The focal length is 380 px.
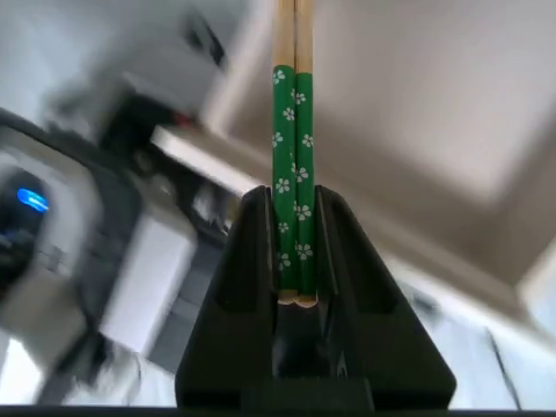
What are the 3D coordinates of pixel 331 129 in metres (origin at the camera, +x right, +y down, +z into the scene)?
(0.068, -0.101, 0.483)

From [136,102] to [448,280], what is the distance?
0.583 metres

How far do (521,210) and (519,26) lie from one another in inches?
8.03

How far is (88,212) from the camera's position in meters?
0.354

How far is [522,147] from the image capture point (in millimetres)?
444

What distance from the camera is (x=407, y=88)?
1.502 feet

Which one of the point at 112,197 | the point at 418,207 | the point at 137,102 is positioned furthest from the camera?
the point at 137,102

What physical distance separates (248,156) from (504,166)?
1.006 ft

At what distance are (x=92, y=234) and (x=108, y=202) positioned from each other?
0.037 metres

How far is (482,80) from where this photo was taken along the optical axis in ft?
1.451

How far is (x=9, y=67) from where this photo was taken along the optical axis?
37.26 inches

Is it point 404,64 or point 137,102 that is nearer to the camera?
point 404,64

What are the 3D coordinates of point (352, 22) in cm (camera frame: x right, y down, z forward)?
(8.9, -22.3, 45.4)

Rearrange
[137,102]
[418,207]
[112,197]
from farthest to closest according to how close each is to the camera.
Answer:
[137,102] → [418,207] → [112,197]

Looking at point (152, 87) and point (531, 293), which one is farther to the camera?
point (152, 87)

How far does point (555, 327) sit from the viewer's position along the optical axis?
810 mm

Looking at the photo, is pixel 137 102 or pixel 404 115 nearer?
pixel 404 115

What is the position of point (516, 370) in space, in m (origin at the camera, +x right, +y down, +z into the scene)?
(0.525, 0.357, 0.850)

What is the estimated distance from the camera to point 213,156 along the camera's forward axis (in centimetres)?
34.2

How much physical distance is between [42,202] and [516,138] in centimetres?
52.2

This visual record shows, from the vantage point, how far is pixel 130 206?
13.70 inches

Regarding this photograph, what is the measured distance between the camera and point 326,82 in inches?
18.61

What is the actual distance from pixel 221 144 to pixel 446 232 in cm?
30.5
